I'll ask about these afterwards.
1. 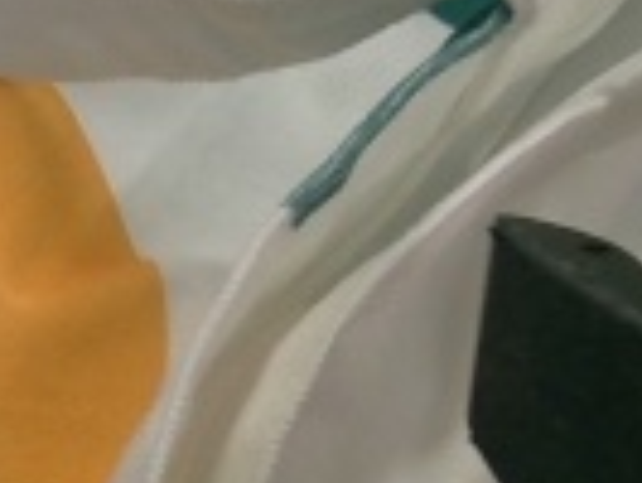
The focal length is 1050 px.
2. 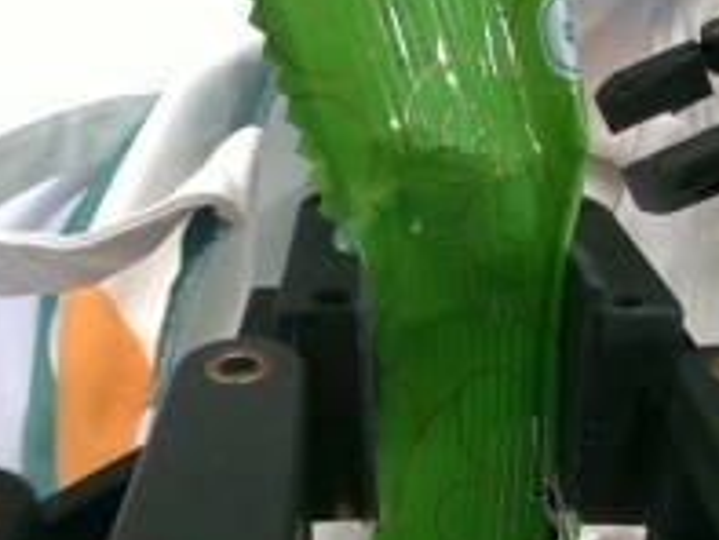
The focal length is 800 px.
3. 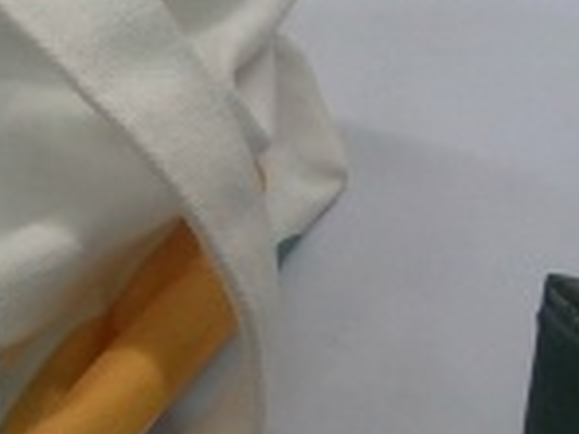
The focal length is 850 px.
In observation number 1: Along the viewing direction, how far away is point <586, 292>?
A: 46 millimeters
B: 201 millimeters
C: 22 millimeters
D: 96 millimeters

D

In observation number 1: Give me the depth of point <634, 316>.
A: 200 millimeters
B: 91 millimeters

B

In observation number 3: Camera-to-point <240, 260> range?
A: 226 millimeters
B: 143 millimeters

B

